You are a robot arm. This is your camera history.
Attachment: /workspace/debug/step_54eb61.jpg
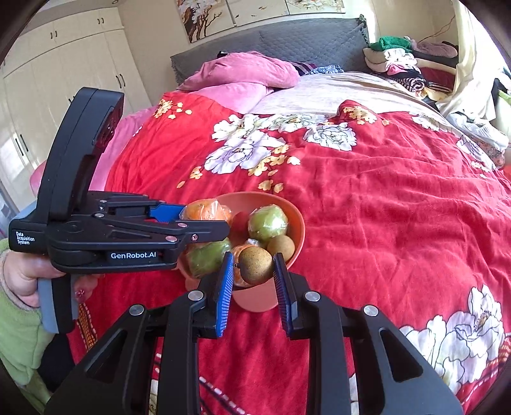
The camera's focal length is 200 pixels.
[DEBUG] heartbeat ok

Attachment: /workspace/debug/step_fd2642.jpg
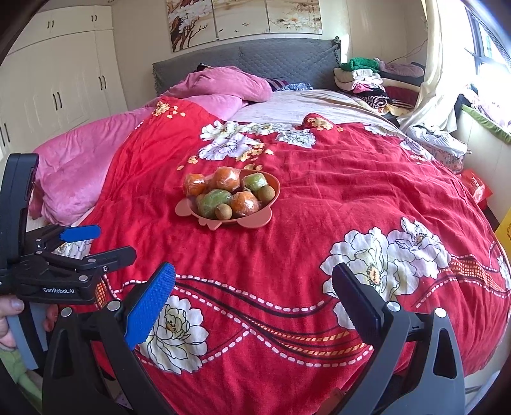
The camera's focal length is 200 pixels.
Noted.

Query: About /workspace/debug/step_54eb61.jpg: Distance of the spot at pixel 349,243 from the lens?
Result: 7.1 in
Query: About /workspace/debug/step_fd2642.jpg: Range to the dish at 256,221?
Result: 9.9 in
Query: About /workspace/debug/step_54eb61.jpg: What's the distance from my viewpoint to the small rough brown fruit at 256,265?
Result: 4.4 in
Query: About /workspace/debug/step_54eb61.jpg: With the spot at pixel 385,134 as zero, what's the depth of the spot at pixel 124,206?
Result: -6.2 in
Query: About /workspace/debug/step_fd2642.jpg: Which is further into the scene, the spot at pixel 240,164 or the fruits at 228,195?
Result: the spot at pixel 240,164
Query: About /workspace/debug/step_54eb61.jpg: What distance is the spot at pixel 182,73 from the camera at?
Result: 69.1 in
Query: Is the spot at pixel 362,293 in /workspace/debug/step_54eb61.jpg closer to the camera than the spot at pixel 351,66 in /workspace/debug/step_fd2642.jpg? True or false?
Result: true
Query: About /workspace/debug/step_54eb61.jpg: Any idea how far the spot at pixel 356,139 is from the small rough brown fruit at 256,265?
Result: 12.8 in
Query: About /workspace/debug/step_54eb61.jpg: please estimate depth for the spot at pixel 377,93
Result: 23.3 in
